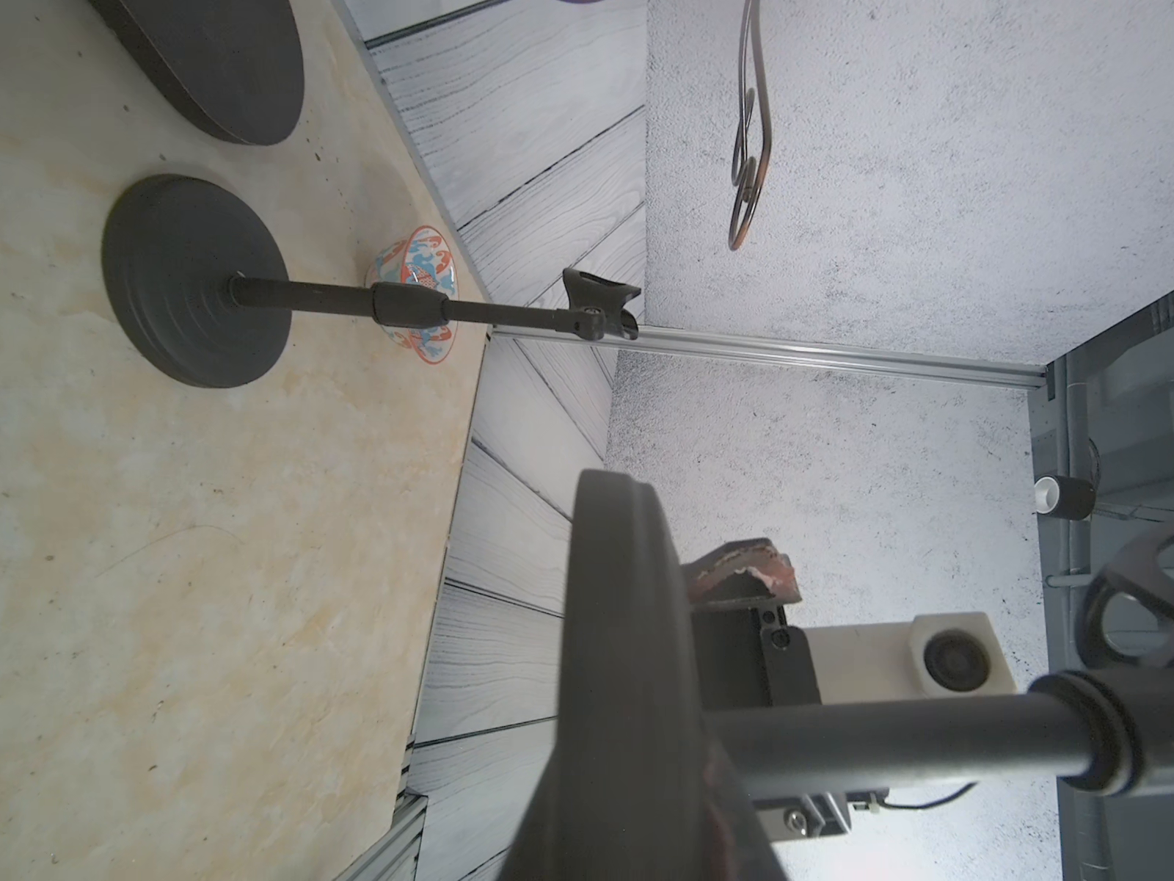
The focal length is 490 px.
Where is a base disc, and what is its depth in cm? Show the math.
Position in the image: (184, 233)
Edge pixels: (113, 306), (280, 254)
Apparent size = √((280 − 113)² + (306 − 254)²) = 175 px
True size ≈ 10.2 cm
Distance from the camera = focal length × true size ÷ apparent size = 490 × 10.2 ÷ 175 = 28.6 cm
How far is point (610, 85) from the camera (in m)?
0.476
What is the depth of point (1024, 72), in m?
0.432
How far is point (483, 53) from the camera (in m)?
0.458
